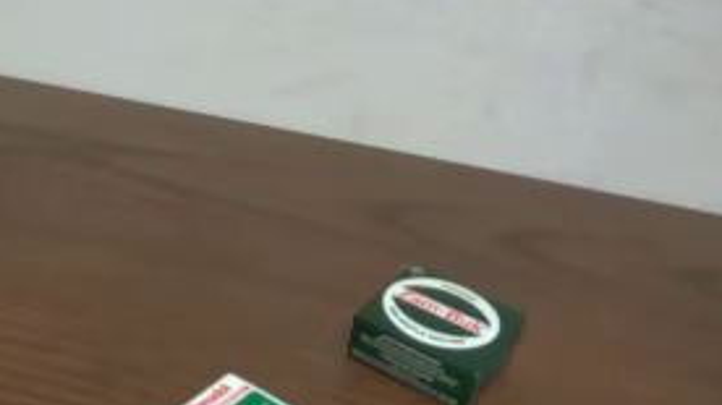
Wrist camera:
Along the viewing direction, how far away is the spot at (35, 16)? Tell me briefly.

The distance from the camera to the spot at (35, 16) is 0.615 m.

Please tell me the depth of the spot at (550, 325) as seen from the camera. Tell me briefly.

The camera is separated from the spot at (550, 325) by 0.457 m.

What distance separates the spot at (192, 228) from the camera? Tell me briefly.

The camera sees the spot at (192, 228) at a depth of 0.485 m.

Find the depth of the spot at (307, 61). Tell me briefly.

The estimated depth of the spot at (307, 61) from the camera is 0.602 m.

The spot at (401, 286) is how far from the camera? Tell me briefly.

The spot at (401, 286) has a depth from the camera of 0.414 m.

please estimate depth for the spot at (268, 53)
Tell me briefly.

The spot at (268, 53) sits 0.604 m from the camera.

